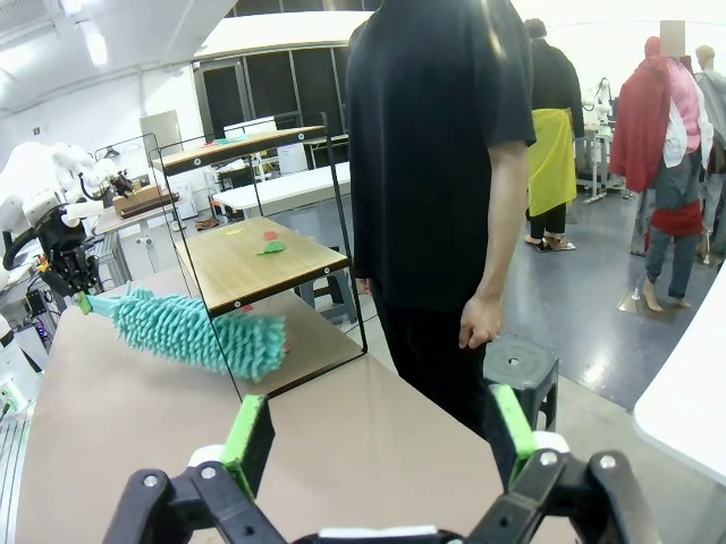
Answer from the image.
Query: Depth ordering question: the spot at pixel (x=171, y=98) in front of the spot at pixel (x=263, y=338) relative to the camera?
Result: no
Query: Camera-to-spot at pixel (x=410, y=144) range? Report lengths in centimetres.
Result: 64.7 cm
Query: Say the depth of the spot at pixel (x=432, y=235). Report lengths in centimetres.
Result: 70.6 cm
Query: Taking 1000 cm as the threshold, is the spot at pixel (x=229, y=96) beyond it from the camera?
Result: no
Query: Would the spot at pixel (x=101, y=391) be more than 43 cm from the camera in this shot?
Result: yes
Query: From this vantage point, how far off is the spot at pixel (x=60, y=379)? Report lengths in centimetres.
Result: 65.7 cm
